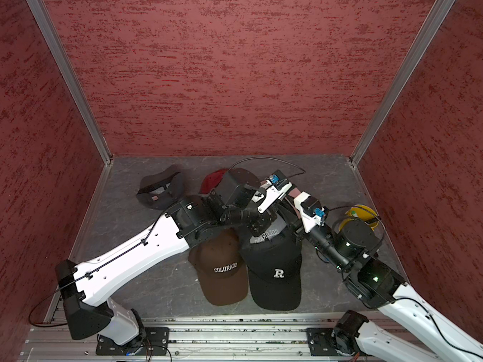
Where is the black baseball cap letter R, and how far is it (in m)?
(278, 285), 0.848 m
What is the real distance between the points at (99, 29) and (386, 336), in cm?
116.9
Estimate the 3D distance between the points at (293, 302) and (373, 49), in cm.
88.6
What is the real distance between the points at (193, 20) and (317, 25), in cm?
39.0
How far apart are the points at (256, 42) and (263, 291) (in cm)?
81.7
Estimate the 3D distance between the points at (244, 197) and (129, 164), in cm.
87.4
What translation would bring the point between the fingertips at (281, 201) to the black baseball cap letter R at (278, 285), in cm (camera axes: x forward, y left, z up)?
18.8, -3.4, -29.0
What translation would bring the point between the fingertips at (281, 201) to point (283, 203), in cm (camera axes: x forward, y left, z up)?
-2.5, 0.2, -0.3
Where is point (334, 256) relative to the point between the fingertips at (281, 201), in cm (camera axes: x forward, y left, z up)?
-11.1, -8.6, -10.9
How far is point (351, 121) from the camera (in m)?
1.108
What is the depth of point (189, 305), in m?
0.822
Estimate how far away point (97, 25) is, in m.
0.825
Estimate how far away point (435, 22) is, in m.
0.795
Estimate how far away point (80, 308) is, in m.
0.382
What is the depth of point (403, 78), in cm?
93.8
